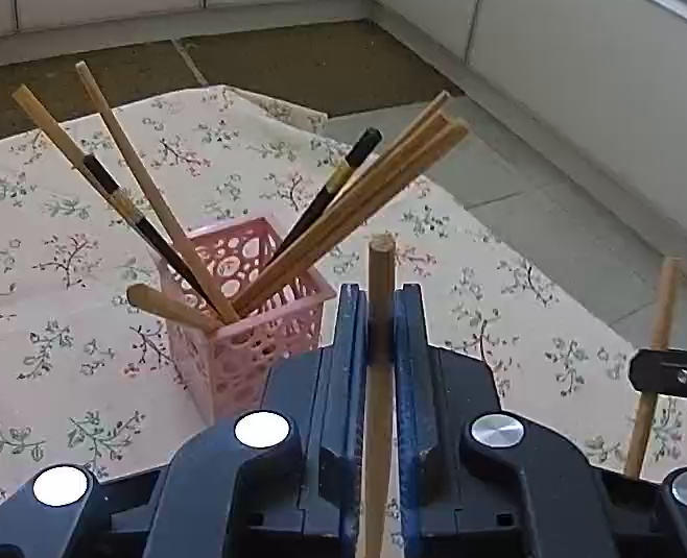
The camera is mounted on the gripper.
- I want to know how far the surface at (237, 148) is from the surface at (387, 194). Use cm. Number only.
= 31.5
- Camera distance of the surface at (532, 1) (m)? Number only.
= 0.978
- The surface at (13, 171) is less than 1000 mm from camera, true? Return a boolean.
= True
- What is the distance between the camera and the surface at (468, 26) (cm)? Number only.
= 114.4
